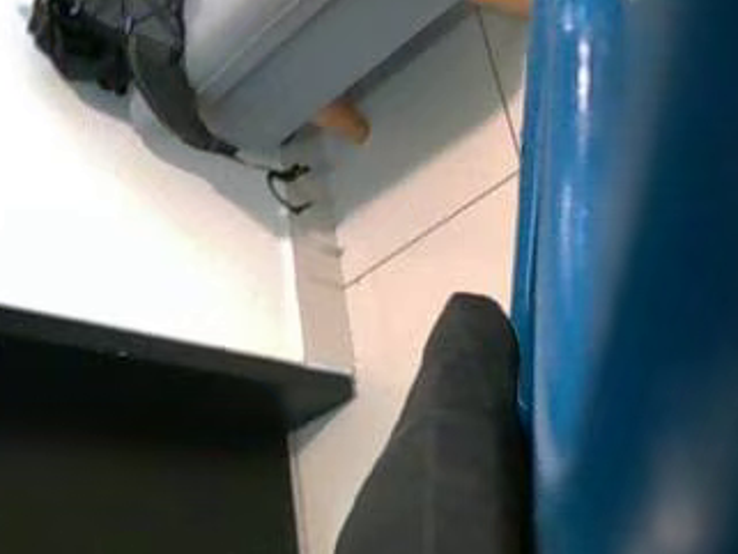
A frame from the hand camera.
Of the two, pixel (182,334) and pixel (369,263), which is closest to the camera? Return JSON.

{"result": "pixel (182,334)"}

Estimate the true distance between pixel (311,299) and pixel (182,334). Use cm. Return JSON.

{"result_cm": 20.4}

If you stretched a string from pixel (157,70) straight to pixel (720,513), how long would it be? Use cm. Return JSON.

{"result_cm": 106.3}

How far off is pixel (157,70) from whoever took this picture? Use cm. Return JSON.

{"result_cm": 106.9}

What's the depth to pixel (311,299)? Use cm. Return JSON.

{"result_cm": 124.5}

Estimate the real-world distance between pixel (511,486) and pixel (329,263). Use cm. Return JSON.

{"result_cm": 122.3}

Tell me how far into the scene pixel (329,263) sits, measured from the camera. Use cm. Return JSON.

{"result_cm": 129.4}

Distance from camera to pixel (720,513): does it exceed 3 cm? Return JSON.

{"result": true}

